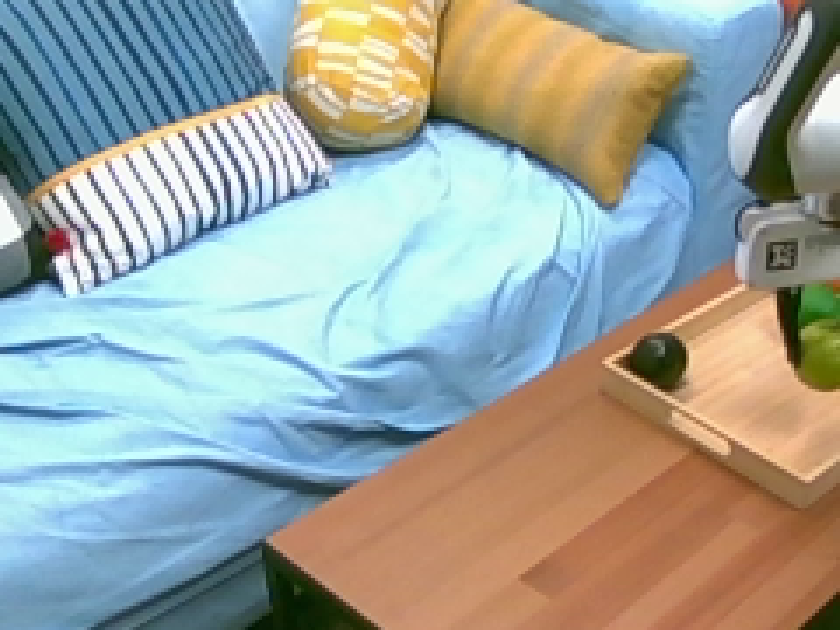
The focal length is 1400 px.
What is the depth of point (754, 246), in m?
1.36
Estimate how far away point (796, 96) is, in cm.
113.7
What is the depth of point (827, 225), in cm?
135.9
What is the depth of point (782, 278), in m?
1.38
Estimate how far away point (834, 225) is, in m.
1.36
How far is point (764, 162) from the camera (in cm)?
120.4
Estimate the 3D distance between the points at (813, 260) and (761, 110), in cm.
23.1
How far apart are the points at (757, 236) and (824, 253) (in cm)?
7.5
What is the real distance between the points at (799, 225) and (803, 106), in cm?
23.5
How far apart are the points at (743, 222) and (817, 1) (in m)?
0.31
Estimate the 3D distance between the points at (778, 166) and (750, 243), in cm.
17.2
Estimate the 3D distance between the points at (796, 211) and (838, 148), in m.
0.17
